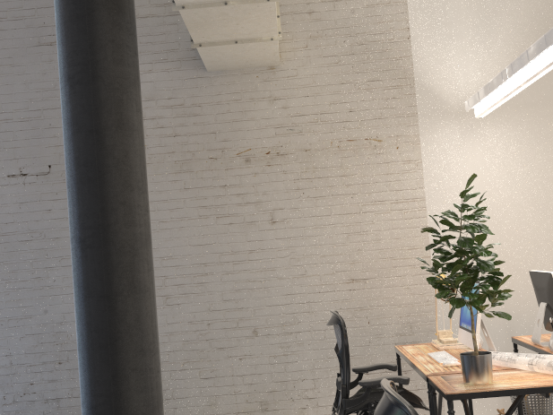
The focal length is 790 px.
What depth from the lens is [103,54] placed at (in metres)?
5.07

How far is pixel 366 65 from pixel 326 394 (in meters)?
2.66

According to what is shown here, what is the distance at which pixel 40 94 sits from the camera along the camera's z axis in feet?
21.3

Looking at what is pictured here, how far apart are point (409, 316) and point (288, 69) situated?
87.3 inches

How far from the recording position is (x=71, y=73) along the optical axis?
5.08 meters

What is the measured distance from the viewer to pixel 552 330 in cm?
530

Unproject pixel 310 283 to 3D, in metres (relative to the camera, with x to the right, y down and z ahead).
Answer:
(0.27, 0.61, 6.37)

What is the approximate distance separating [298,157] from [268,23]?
144 cm

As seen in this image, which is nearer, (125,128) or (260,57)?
(125,128)

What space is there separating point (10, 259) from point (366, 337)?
9.63 ft

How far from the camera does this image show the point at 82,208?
5.03 metres

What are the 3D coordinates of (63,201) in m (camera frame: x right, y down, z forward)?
(-1.73, -0.05, 6.44)

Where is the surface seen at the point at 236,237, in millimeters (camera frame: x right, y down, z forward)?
(-325, 238, 6397)

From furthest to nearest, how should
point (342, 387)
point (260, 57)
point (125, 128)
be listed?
point (260, 57) > point (125, 128) > point (342, 387)

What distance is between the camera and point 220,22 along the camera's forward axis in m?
5.13

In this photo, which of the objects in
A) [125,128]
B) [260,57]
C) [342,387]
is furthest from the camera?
[260,57]

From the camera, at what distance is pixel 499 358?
4.47 metres

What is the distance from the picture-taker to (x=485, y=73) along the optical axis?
6.43 meters

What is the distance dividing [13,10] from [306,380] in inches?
152

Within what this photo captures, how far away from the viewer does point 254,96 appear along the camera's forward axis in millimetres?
6458

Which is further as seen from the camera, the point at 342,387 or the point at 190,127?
the point at 190,127

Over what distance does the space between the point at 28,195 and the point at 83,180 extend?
1632 mm

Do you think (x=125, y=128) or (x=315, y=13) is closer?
(x=125, y=128)
